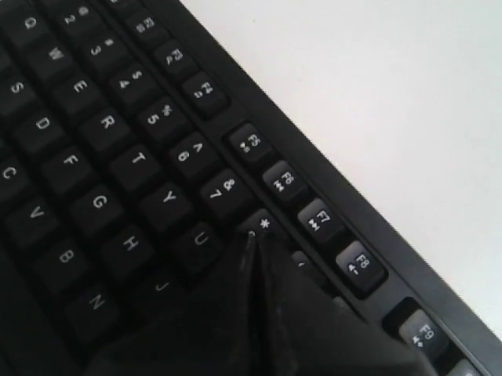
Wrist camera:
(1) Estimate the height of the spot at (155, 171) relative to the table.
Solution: 25 millimeters
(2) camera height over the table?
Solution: 158 millimeters
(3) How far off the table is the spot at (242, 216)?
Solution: 24 millimeters
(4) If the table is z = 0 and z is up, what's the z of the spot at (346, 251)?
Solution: 25 millimeters
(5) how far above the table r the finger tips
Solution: 33 millimeters
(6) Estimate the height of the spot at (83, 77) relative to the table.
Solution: 25 millimeters
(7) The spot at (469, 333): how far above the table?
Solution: 23 millimeters
